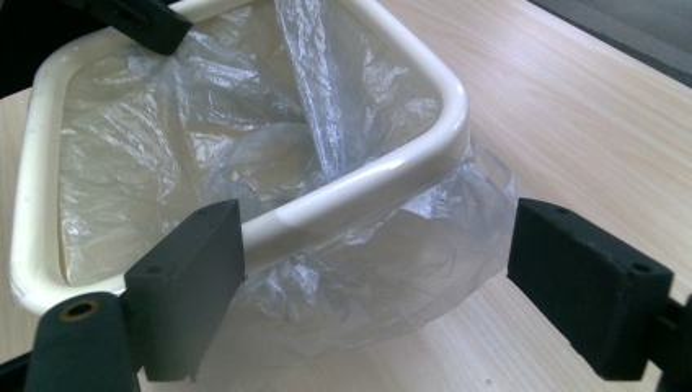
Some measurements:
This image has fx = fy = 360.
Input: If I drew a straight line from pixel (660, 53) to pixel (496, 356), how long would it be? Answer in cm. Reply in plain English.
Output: The distance from pixel (660, 53) to pixel (496, 356) is 167.2 cm.
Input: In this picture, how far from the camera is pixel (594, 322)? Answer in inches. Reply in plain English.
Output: The estimated depth of pixel (594, 322) from the camera is 2.8 in.
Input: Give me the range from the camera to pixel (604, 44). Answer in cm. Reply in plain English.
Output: In this image, the depth of pixel (604, 44) is roughly 36.1 cm.
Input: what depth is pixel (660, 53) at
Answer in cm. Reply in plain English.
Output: The camera sees pixel (660, 53) at a depth of 132.4 cm.
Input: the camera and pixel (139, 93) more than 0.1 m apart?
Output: Yes
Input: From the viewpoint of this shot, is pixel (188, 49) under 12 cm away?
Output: No
